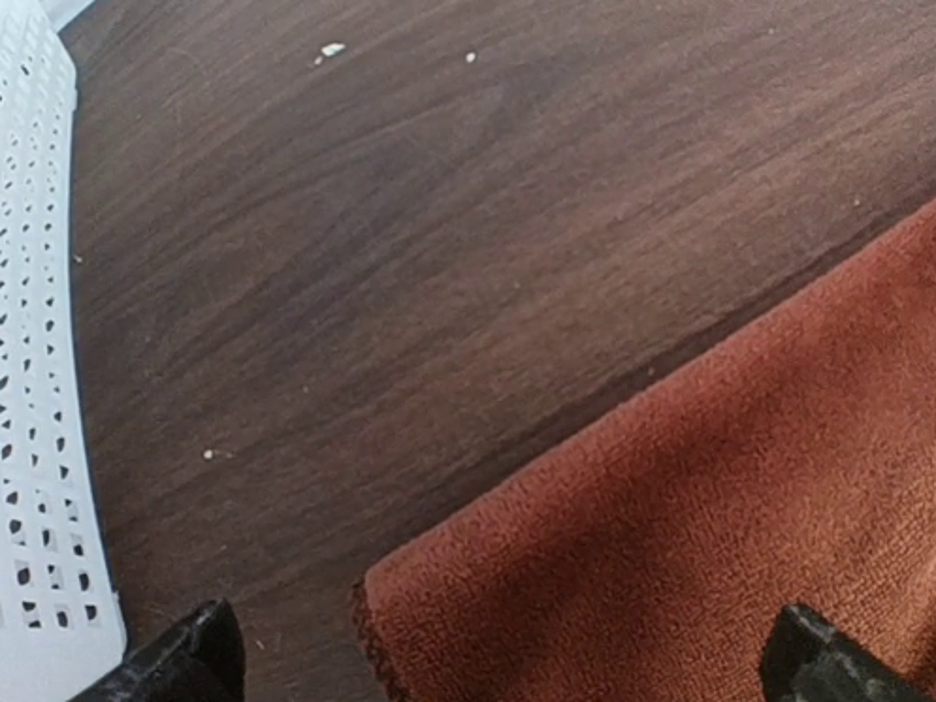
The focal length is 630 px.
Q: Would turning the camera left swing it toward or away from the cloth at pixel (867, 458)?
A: away from
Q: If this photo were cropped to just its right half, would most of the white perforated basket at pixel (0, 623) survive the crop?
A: no
